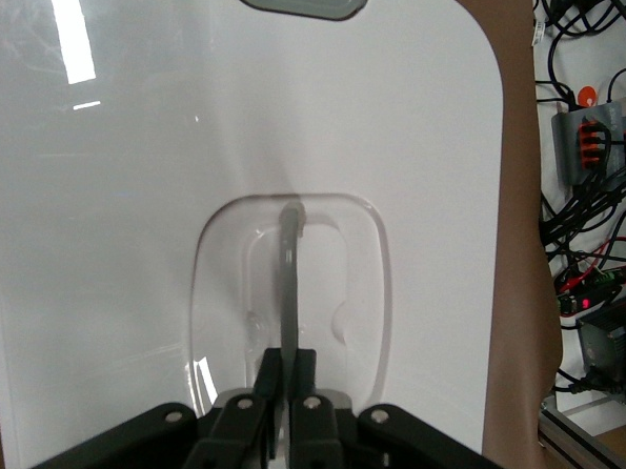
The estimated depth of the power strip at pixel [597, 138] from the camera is 48.1 cm.
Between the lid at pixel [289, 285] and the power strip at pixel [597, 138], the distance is 49.0 cm.
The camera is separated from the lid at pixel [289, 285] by 16.5 cm.
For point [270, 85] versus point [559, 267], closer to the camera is point [270, 85].
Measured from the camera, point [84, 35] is 16.5 cm away.
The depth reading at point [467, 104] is 21.3 cm.
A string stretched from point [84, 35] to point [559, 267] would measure 60.0 cm.
